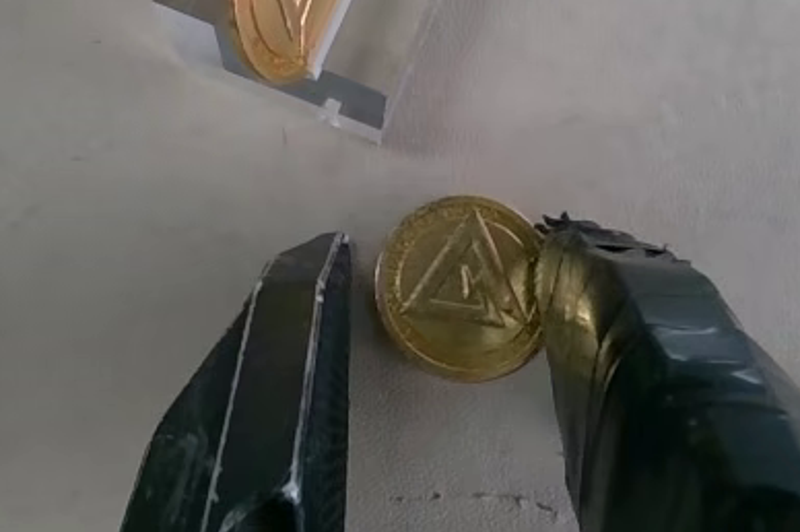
the gold coin at pixel column 456, row 302 breadth (cm)	2
distance camera to the gold coin at pixel column 456, row 302 (cm)	10
